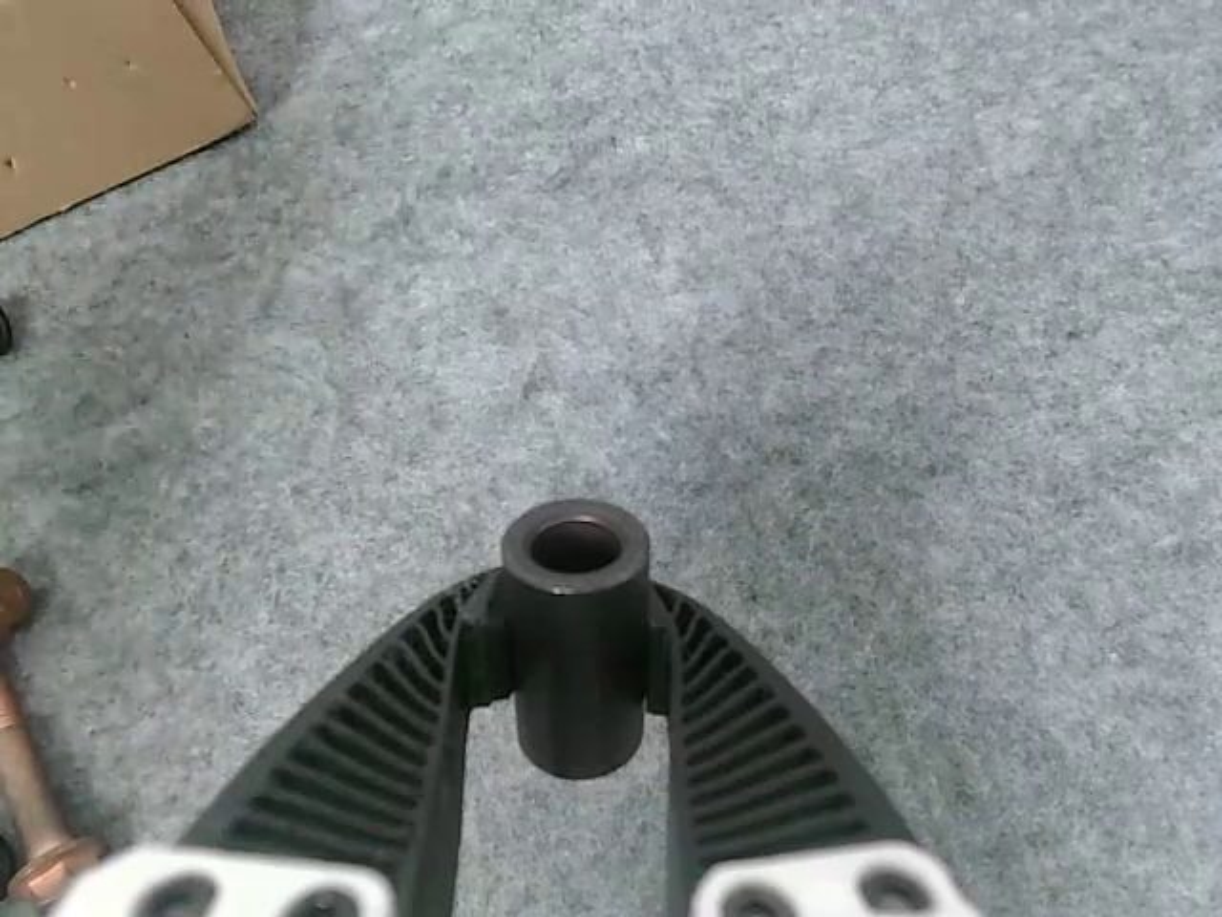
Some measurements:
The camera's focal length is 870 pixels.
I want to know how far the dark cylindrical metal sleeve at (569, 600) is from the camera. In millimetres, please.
109 millimetres
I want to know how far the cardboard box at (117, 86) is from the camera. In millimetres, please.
244 millimetres
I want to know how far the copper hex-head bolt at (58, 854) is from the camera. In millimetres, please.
197 millimetres
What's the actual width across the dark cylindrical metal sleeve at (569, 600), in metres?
0.018 metres
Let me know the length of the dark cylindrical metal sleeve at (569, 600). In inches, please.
1.6 inches
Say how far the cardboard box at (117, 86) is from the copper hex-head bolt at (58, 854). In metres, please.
0.200 metres
